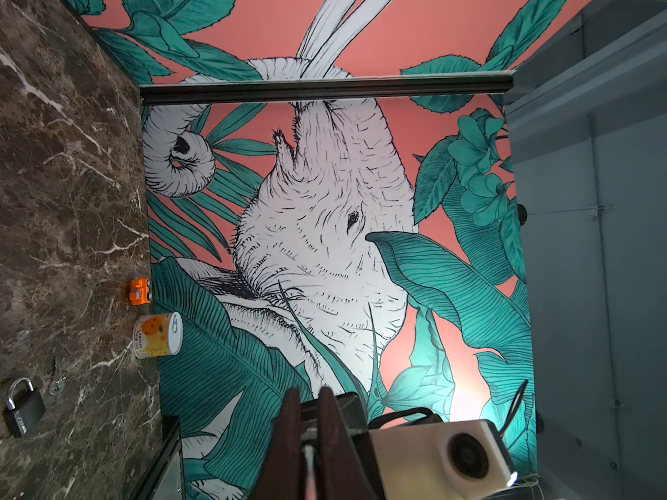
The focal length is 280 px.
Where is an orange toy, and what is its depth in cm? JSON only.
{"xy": [139, 296], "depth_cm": 50.3}
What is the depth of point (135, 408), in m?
0.500
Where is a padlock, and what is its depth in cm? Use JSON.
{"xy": [25, 412], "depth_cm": 28.1}
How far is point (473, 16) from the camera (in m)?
0.559
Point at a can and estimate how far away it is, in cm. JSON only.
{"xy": [158, 328], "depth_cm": 51.5}
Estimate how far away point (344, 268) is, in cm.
72.5
